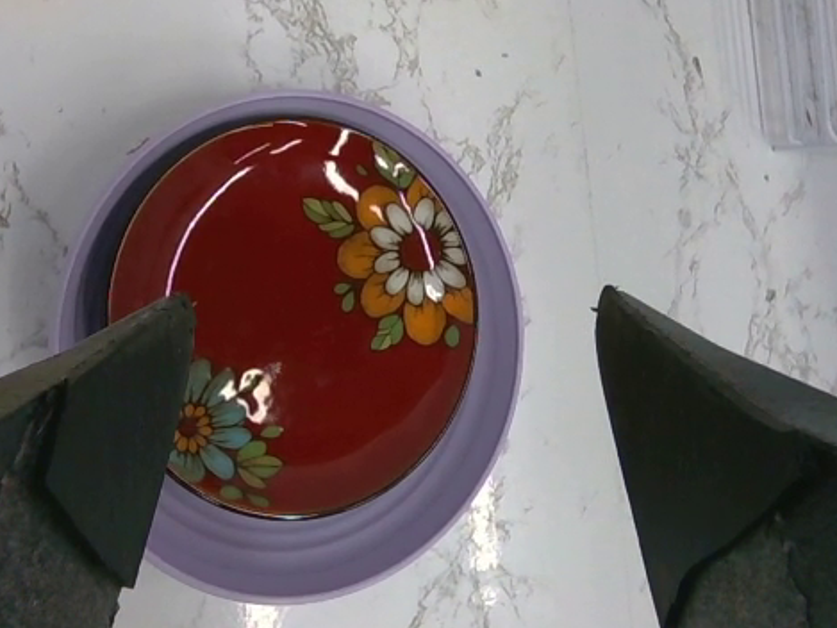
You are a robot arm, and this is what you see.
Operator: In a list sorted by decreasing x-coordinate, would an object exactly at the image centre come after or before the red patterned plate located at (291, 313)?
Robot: Before.
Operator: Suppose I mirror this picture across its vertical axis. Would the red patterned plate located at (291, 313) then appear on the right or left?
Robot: Right.
